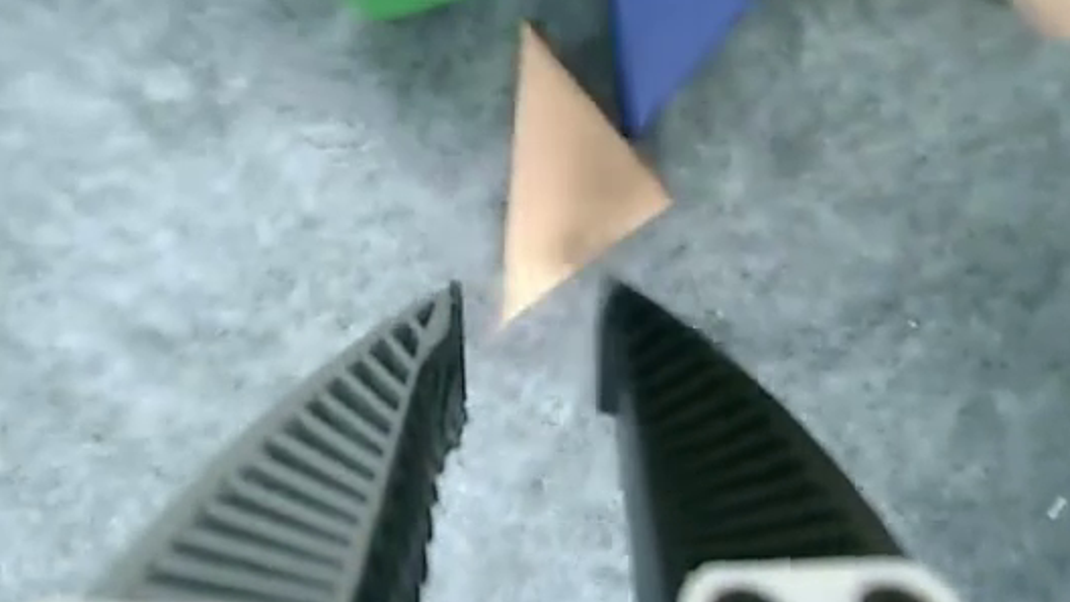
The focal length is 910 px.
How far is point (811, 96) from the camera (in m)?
0.14
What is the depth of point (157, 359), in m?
0.16
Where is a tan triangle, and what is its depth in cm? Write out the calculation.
Position in the image: (568, 181)
Edges: (511, 172), (660, 183)
Size in pixels = √((660 − 511)² + (183 − 172)²) = 149 px
True size ≈ 2.4 cm
Depth = focal length × true size / size in pixels = 910 × 2.4 / 149 = 14.7 cm
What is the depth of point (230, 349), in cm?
16.2
